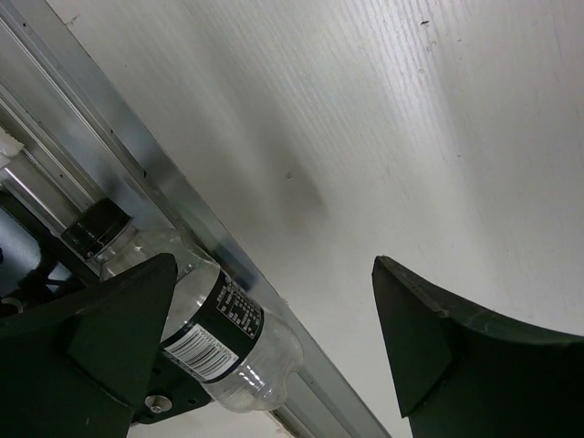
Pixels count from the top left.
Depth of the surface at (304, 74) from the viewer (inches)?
6.2 in
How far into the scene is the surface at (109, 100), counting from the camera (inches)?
6.9 in
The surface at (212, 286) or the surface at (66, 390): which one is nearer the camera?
The surface at (66, 390)
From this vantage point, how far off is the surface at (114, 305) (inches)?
3.9 in
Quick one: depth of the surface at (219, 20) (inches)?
5.8 in
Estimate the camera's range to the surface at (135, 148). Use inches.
7.4 in
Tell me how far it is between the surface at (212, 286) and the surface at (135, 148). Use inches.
3.3 in
